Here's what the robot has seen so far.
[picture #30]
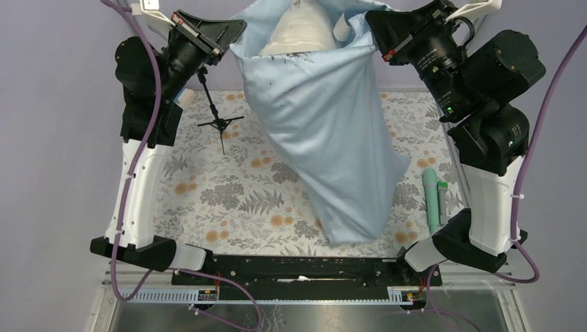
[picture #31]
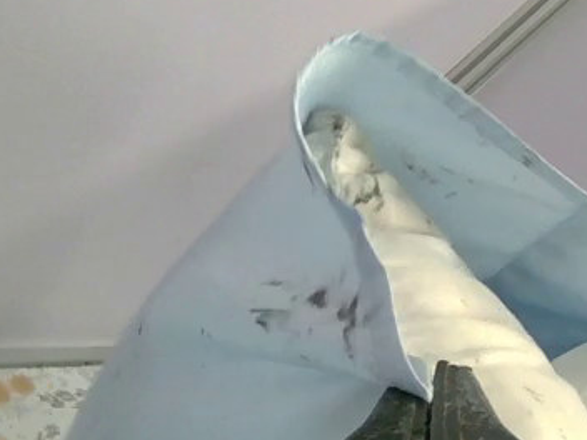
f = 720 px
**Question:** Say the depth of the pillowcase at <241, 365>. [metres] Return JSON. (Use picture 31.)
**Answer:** {"answer_m": 0.159}

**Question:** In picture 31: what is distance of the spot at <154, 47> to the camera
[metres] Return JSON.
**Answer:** {"answer_m": 0.672}

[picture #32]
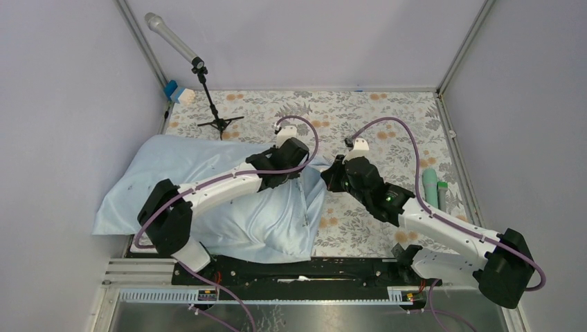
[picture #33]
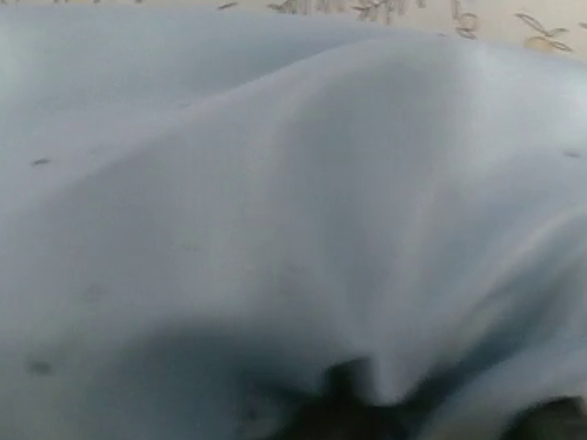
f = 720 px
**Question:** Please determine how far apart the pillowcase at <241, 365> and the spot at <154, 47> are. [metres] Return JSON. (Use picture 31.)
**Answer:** {"answer_m": 0.553}

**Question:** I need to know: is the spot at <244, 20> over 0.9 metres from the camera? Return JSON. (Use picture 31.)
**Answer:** {"answer": false}

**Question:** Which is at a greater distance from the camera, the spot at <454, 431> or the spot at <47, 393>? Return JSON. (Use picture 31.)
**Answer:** {"answer": "spot at <47, 393>"}

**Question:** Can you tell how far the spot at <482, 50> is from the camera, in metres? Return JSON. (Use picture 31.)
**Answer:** {"answer_m": 0.908}

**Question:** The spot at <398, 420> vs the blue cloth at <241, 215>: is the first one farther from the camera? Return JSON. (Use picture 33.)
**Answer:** {"answer": false}

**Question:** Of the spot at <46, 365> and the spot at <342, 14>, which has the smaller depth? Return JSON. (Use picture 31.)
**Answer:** {"answer": "spot at <342, 14>"}

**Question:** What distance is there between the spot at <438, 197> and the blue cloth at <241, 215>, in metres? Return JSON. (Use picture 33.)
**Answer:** {"answer_m": 0.039}

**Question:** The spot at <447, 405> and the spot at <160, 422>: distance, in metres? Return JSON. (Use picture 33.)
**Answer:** {"answer_m": 0.062}

